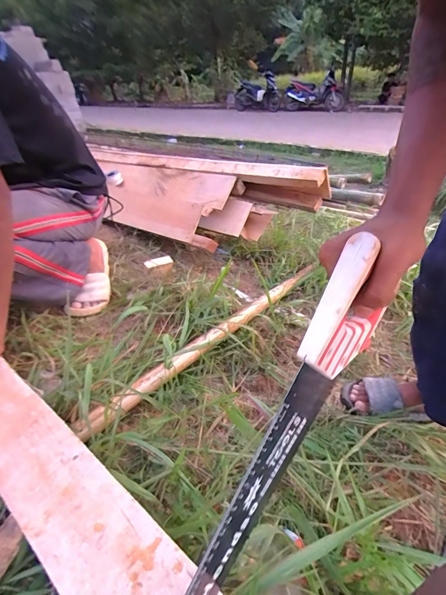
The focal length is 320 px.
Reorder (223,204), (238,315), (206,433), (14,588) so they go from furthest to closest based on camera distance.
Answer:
(223,204) → (238,315) → (206,433) → (14,588)

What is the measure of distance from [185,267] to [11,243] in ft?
2.116

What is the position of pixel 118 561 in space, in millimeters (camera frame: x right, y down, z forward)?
(-108, 272, 332)

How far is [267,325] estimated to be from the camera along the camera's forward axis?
0.935 m

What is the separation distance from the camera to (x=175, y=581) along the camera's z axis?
1.029 feet

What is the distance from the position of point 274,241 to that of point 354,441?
89.6 cm

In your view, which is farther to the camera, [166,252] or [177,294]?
[166,252]

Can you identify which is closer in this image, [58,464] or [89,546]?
[89,546]

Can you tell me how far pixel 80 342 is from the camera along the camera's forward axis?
0.812 m

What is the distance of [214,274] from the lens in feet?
3.985

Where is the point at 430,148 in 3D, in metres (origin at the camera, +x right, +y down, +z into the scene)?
(0.206, -0.148, 0.319)

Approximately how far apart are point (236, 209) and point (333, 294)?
1048 millimetres

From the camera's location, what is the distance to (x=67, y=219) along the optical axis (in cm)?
78.1

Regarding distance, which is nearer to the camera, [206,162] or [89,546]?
[89,546]

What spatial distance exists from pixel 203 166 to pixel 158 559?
4.291 ft

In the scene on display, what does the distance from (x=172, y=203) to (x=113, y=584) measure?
1.177 metres

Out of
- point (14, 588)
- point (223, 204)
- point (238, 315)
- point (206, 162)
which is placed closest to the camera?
point (14, 588)

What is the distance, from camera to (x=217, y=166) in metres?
1.305

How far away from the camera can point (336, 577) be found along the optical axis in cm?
44.9

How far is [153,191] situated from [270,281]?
77.1 centimetres

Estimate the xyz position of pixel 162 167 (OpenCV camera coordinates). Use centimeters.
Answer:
(-26.7, -57.6, 142.6)

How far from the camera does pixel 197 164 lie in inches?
53.82

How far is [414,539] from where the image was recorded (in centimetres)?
55.2
